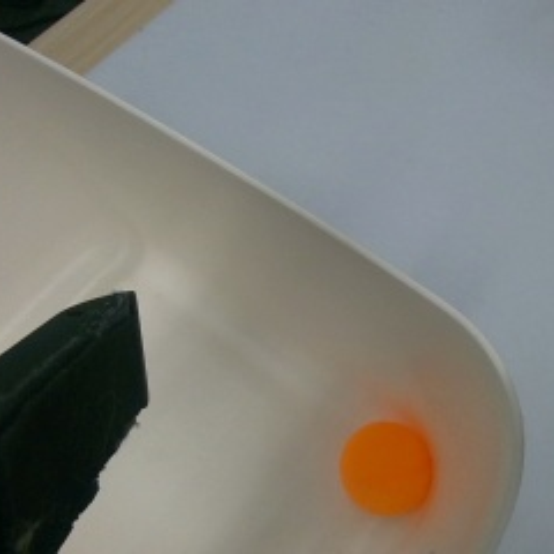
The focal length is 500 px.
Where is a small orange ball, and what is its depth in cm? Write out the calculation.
Pixel: (386, 469)
Edge pixels: (386, 423), (386, 515)
Size in the image = 515 - 423 = 92 px
Actual size ≈ 4.0 cm
Depth = focal length * actual size / size in the image = 500 * 4.0 / 92 = 21.7 cm
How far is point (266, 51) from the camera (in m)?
0.378
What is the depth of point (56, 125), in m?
0.219
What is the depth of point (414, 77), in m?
0.357
